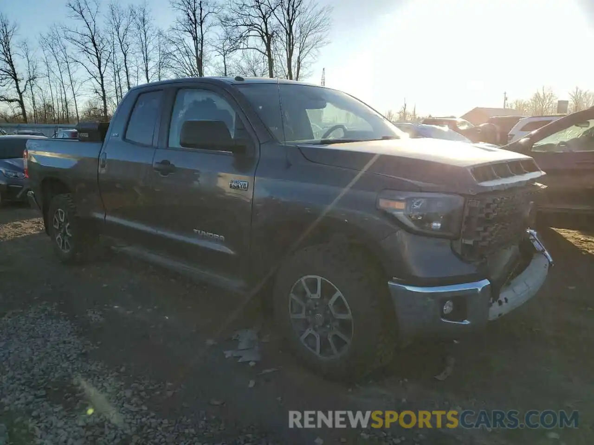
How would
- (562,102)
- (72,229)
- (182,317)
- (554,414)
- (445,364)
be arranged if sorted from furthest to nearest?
(562,102)
(72,229)
(182,317)
(445,364)
(554,414)

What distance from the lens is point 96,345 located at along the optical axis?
3410 millimetres

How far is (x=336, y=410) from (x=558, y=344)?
1.84 meters

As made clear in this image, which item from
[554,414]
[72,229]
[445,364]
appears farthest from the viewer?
[72,229]

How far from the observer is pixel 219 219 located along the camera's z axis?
3.36 metres

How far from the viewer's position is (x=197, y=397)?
2.76 m

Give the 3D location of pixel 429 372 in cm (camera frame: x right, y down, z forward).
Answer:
(87, 99, 304)

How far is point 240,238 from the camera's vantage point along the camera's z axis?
3250 millimetres

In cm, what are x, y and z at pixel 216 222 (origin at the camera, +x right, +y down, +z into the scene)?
(-60, 0, 339)

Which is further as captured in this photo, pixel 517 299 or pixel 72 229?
pixel 72 229

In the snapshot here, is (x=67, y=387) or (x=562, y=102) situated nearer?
(x=67, y=387)

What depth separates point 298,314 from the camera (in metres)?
3.01

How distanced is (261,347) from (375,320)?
3.65 feet

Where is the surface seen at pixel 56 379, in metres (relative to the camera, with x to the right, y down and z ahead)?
(-1.53, 1.00, 2.94)

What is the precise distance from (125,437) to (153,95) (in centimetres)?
291

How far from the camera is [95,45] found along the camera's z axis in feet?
119

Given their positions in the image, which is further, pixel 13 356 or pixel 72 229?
pixel 72 229

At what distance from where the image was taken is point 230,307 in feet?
13.7

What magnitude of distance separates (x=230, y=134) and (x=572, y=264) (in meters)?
4.17

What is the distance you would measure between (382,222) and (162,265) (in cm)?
216

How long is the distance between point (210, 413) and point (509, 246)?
2.08 metres

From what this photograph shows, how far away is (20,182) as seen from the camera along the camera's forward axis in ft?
31.7

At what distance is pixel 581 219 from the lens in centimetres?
502
